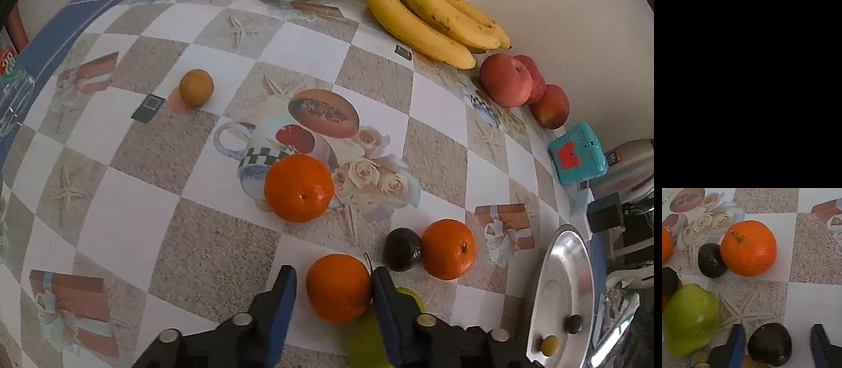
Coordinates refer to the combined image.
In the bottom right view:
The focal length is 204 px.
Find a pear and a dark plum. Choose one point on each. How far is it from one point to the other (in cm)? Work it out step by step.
Pear: at (690, 318), depth ≈ 11.9 cm
Dark plum: at (770, 345), depth ≈ 11.4 cm
Gap in the image plane ≈ 5.2 cm
Depth gap = 11.9 − 11.4 = 0.5 cm
Distance = √(gap in the image plane² + depth gap²) = √(5.2² + 0.5²) = 5.2 cm
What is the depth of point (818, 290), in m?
0.14
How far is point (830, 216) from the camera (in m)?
0.16
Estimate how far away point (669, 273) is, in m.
0.13
